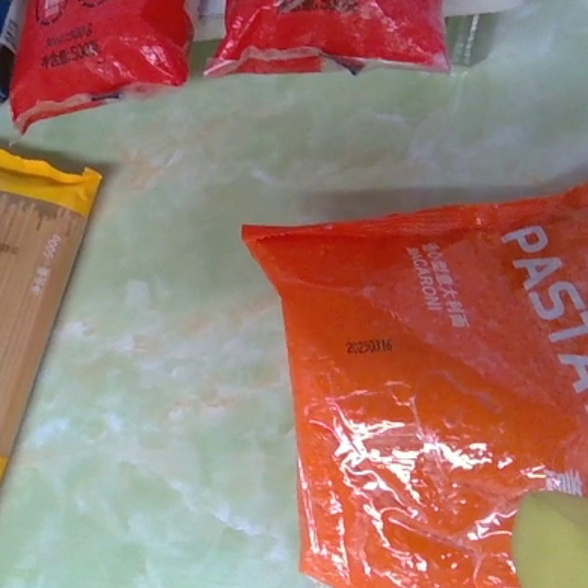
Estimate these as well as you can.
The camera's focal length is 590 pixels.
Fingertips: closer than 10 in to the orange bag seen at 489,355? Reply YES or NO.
YES.
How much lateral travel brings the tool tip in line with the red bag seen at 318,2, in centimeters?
2.9 cm right.
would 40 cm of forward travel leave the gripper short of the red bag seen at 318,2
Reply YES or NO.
NO.
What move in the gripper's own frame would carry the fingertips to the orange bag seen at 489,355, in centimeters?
8.8 cm right, 3.1 cm down, 10.6 cm forward.
